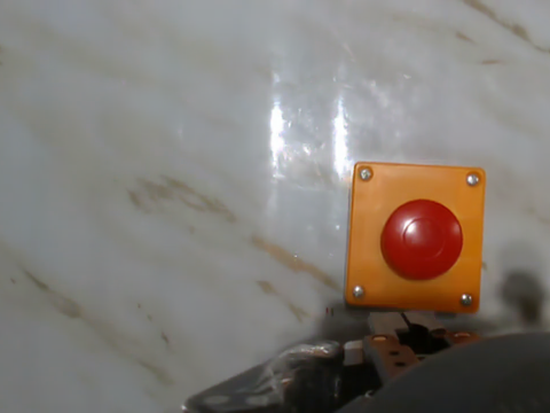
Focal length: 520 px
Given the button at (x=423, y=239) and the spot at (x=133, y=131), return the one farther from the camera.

The spot at (x=133, y=131)

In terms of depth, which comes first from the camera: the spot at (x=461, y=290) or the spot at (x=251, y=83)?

The spot at (x=461, y=290)

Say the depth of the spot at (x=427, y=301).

Roughly 28 cm

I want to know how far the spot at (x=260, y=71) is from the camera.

Roughly 36 cm

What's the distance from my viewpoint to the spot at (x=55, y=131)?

Roughly 37 cm

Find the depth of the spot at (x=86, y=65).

Roughly 37 cm

